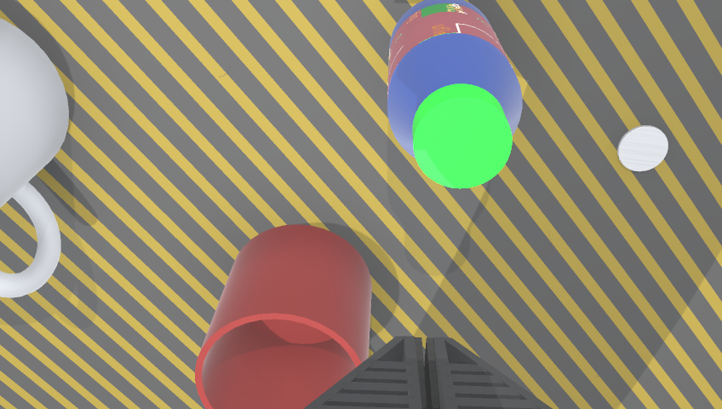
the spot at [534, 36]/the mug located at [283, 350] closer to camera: The spot at [534, 36].
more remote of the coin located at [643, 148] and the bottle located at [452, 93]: The coin.
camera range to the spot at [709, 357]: 38.7cm.
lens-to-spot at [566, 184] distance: 34.5cm.
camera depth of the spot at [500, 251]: 36.3cm.
